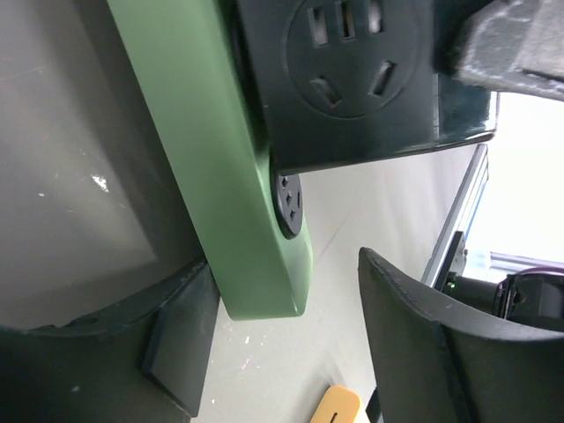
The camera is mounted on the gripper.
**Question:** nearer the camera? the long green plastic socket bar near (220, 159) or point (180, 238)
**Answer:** the long green plastic socket bar near (220, 159)

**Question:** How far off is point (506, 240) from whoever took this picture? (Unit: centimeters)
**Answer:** 76.1 cm

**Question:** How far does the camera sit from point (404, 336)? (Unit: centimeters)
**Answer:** 8.9 cm

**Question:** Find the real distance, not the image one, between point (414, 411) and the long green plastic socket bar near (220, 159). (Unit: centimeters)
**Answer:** 8.3 cm

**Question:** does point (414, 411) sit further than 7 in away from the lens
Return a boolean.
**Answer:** false

